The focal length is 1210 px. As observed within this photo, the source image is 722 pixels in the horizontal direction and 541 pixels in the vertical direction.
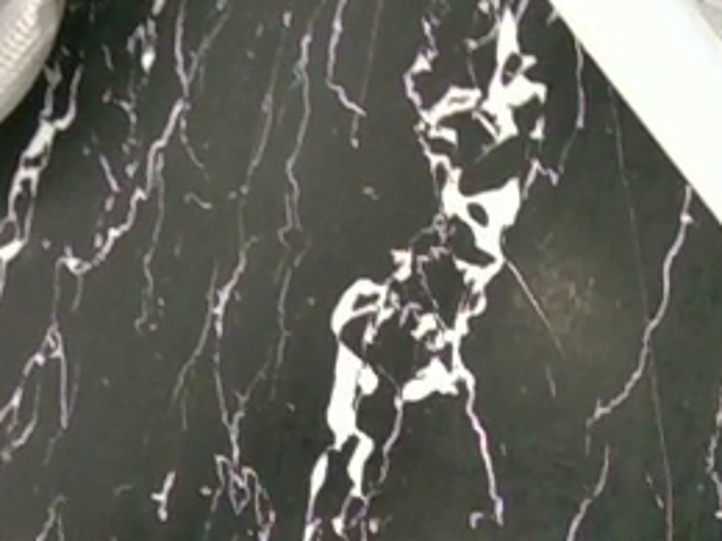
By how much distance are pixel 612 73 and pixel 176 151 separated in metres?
0.25

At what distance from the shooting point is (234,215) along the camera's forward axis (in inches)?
16.33

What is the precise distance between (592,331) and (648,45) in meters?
0.13

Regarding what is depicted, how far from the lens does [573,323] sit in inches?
12.66

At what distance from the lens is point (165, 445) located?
0.41 m

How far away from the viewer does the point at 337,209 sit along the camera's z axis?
1.266 feet

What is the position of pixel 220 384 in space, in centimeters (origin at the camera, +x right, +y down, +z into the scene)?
(-4.6, 3.8, 40.1)

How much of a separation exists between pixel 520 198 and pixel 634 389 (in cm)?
6.7

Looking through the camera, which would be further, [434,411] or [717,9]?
[434,411]

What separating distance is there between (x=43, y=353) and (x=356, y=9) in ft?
0.59

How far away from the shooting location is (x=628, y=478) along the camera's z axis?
30.0cm

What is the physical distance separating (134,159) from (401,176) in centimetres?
12.6

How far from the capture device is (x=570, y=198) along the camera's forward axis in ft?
1.09

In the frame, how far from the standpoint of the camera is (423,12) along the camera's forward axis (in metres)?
0.38

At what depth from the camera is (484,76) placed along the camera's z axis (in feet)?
1.18

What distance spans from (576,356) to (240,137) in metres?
0.16

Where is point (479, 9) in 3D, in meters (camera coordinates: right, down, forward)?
(0.036, -0.076, 0.367)

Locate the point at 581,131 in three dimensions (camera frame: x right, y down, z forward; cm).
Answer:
(6.1, -3.7, 33.4)

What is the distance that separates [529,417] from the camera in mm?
324
